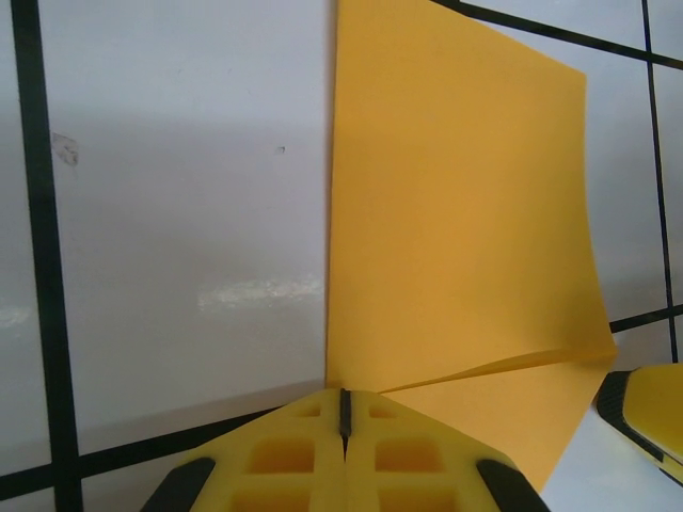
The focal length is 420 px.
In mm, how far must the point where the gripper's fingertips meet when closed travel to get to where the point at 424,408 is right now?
24

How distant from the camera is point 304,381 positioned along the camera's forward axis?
93 mm

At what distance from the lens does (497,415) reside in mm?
118

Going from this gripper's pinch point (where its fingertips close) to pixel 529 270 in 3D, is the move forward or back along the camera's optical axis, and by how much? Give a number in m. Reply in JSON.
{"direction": "forward", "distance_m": 0.033}

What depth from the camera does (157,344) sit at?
3.14 inches

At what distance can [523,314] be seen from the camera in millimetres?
125

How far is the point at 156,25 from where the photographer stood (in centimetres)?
8.2

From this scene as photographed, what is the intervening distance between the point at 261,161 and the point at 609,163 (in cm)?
12.8

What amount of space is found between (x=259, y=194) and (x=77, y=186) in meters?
0.03

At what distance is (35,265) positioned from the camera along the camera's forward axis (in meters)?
0.07

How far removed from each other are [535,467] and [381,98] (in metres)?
0.12

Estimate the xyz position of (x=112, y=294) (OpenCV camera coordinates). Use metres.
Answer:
(-0.041, 0.007, 0.077)

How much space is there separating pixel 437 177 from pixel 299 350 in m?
0.06

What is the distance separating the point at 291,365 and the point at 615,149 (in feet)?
0.46

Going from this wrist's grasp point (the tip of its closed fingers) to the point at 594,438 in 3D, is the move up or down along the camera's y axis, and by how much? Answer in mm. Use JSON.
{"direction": "down", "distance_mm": 26}

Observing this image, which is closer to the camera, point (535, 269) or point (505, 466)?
point (505, 466)

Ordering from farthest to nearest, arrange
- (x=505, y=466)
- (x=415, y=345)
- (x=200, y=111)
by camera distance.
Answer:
(x=415, y=345), (x=200, y=111), (x=505, y=466)

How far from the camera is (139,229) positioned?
0.259 ft

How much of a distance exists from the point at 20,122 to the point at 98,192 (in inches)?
0.64

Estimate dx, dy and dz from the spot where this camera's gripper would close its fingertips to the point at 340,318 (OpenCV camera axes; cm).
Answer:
(-0.1, -2.0, 0.4)

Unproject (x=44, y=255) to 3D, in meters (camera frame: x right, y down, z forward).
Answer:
(-0.051, -0.001, 0.072)

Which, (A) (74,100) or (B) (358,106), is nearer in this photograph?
(A) (74,100)

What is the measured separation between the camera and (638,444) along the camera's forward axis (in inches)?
5.32

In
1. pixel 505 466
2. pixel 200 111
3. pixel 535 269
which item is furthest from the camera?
pixel 535 269

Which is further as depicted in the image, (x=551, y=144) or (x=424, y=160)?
(x=551, y=144)

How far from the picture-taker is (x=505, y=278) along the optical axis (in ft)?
0.40

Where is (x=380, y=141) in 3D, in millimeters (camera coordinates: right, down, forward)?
(10, -29, 104)
